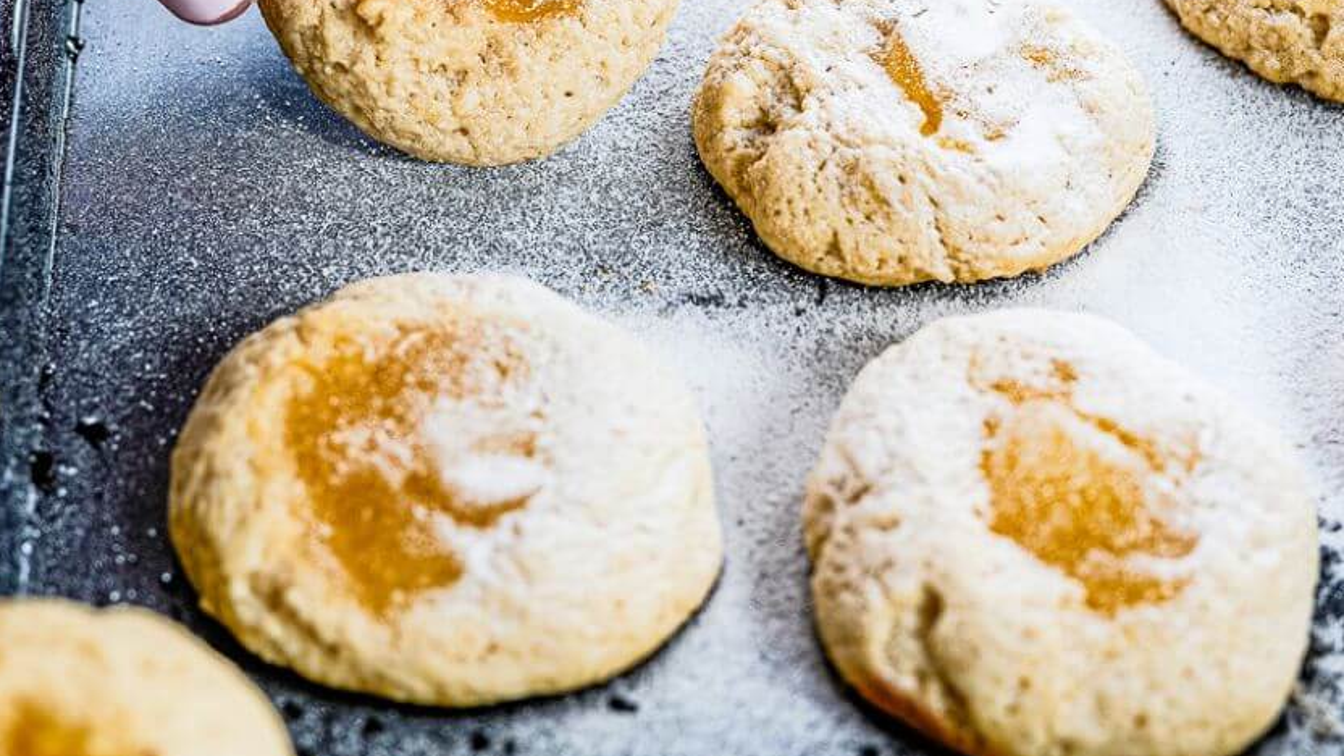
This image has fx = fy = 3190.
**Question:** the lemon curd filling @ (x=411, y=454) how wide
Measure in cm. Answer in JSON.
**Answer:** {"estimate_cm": 3.0}

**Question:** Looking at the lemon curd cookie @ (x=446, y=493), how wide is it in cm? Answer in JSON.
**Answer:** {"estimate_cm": 6.3}

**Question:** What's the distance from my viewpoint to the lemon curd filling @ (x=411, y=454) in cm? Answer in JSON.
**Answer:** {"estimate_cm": 37.2}

